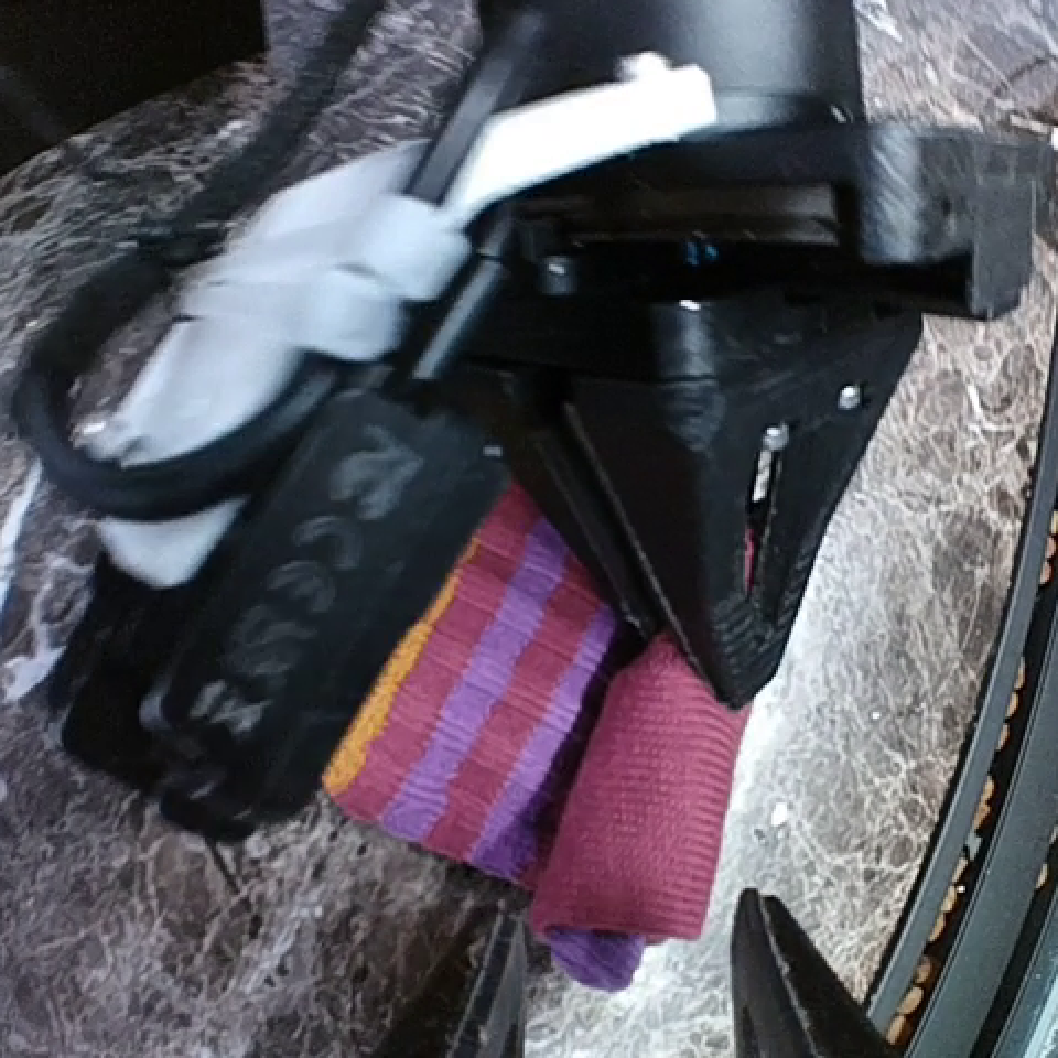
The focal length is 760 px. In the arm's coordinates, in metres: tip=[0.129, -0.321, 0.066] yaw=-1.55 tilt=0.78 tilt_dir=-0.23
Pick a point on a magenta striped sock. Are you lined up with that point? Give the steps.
Magenta striped sock: pixel (503, 702)
Spot straight below the gripper: (591, 900)
Offset right in the image: about -0.013 m
Offset up in the image: about 0.035 m
Image right, in the arm's axes = (cos(yaw), sin(yaw)) = (cos(-1.55), sin(-1.55)) = (0.021, -1.000)
Image up, in the arm's axes = (-sin(yaw), cos(yaw)) = (1.000, 0.021)
Move = offset right * image right + offset up * image up = -0.013 * (0.021, -1.000) + 0.035 * (1.000, 0.021) = (0.035, 0.014) m
New position = tip + move = (0.129, -0.321) + (0.035, 0.014) = (0.164, -0.307) m
Length of the move = sqrt(0.035^2 + 0.014^2) = 0.038 m
Lined up (within 0.02 m)? 0.038 >= 0.02, so no
